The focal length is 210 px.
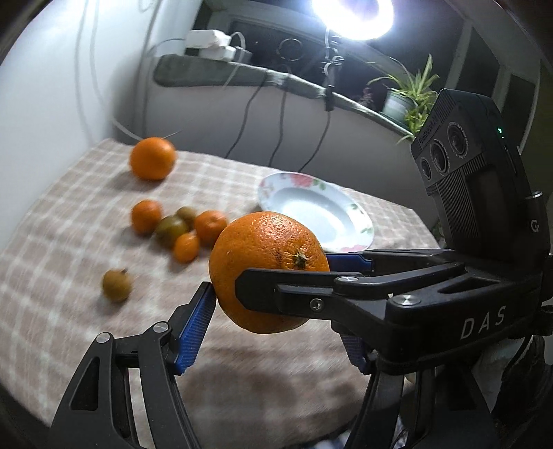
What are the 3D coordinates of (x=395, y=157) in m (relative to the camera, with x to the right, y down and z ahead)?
(0.380, -0.223, 0.551)

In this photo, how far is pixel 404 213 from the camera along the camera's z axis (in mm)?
485

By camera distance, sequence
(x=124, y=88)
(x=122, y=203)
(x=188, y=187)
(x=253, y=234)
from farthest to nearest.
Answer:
(x=124, y=88), (x=188, y=187), (x=122, y=203), (x=253, y=234)

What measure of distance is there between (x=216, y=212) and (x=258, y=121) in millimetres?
358

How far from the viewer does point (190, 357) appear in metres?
0.070

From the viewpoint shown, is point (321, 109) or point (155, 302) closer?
point (155, 302)

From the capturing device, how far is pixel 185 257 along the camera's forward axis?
0.635 feet

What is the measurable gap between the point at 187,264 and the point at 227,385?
0.122m

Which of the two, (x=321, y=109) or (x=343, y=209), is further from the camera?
(x=321, y=109)

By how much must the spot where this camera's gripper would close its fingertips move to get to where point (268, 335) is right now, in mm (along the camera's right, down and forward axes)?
(-4, 56, 36)

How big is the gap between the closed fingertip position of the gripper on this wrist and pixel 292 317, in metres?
0.034

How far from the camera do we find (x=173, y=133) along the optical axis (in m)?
0.479

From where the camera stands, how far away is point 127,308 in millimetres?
140

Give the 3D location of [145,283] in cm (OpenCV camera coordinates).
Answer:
(-11.6, 4.9, 16.6)

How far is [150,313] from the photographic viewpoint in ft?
0.483

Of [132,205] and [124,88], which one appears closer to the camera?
[132,205]

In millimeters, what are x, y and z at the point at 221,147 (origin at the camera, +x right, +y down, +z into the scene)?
(-135, -214, 519)

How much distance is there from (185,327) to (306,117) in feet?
1.734

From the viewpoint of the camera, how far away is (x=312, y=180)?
36.1 centimetres

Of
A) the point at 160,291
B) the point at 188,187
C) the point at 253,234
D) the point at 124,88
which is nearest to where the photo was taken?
the point at 253,234

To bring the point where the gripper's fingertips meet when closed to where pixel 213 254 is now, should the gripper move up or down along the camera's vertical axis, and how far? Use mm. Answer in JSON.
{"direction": "up", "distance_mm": 21}

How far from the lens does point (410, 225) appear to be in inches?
17.45

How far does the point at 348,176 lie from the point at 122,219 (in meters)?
0.576

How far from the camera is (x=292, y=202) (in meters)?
0.327

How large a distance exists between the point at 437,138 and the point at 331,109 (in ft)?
1.426

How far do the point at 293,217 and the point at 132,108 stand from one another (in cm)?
51.2

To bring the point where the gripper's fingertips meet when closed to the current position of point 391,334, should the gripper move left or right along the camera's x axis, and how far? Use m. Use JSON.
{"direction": "right", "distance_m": 0.025}
